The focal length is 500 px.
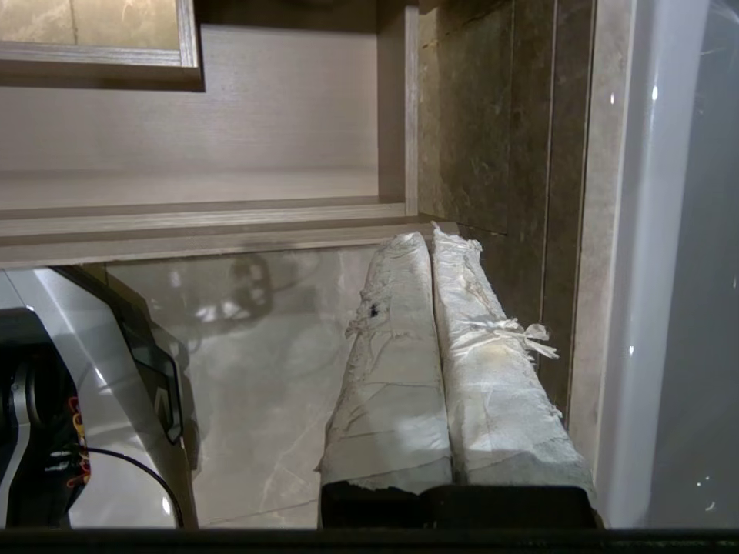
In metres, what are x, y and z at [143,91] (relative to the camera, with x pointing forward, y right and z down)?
(0.659, -0.297, -0.245)

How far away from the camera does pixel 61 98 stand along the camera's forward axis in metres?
0.634

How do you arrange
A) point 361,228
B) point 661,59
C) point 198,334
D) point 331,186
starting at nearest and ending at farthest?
point 661,59 → point 361,228 → point 331,186 → point 198,334

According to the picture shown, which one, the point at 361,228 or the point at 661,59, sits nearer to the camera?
the point at 661,59

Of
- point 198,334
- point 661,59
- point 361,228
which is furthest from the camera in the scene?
point 198,334

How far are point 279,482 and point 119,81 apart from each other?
87.5 centimetres

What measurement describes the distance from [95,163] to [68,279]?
0.560ft

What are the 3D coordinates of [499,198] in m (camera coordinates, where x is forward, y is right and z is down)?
(0.672, 0.178, -0.106)

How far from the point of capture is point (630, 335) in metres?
0.540

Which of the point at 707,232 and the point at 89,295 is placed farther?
the point at 89,295

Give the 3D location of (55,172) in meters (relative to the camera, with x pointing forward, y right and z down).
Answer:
(0.649, -0.406, -0.135)

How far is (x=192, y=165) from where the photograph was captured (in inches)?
27.50

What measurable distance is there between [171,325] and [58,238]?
0.478 metres

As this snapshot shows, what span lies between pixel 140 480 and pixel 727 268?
33.43 inches

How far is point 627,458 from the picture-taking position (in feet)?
1.876

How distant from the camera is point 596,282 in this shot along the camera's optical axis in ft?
1.752

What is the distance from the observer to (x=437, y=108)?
83.8 centimetres

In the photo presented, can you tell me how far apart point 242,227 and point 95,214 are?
21.0 centimetres

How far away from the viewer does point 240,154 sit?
0.714 m

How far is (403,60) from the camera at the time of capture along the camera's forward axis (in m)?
0.644

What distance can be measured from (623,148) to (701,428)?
1.092 ft

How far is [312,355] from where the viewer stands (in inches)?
43.16
